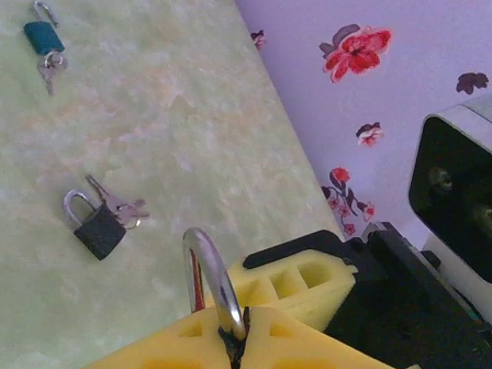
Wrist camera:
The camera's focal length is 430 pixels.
> Length of the dark padlock at column 99, row 232 in inches?
roughly 2.0 inches
> distance camera the dark padlock at column 99, row 232
Give it in inches.
roughly 12.0 inches
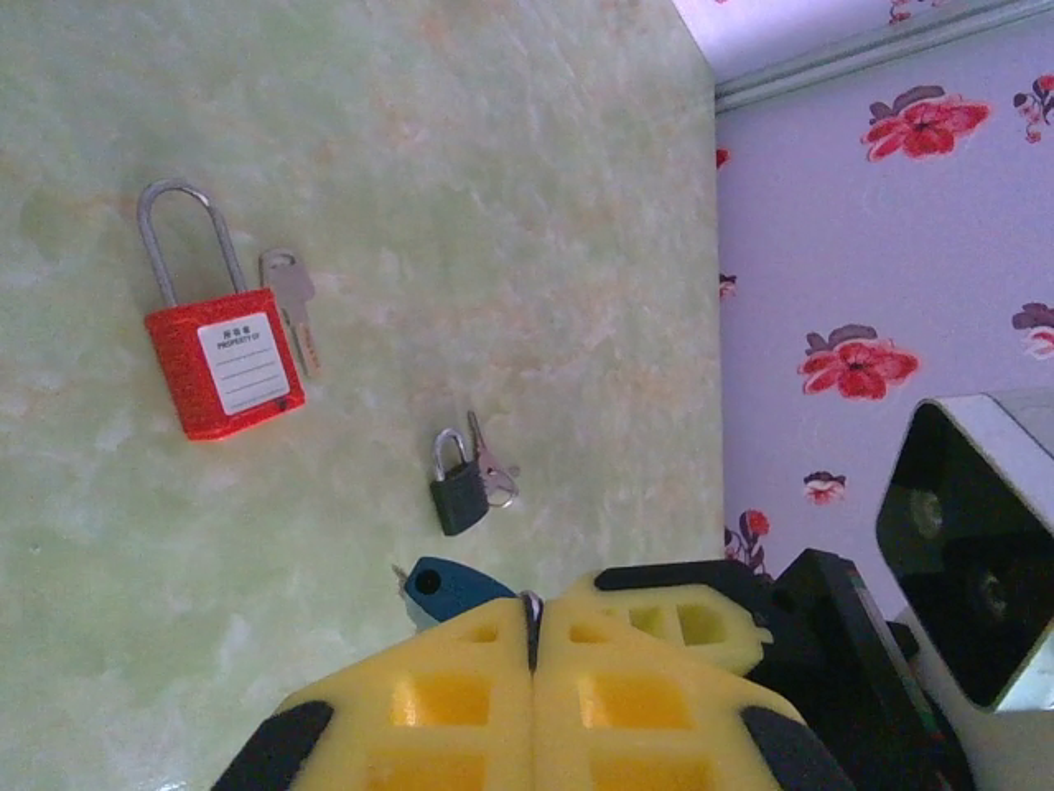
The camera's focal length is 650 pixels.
> Length of the small black padlock in inches?
roughly 2.0 inches
> distance camera the silver key at column 284, row 272
Give it in inches.
roughly 10.3 inches
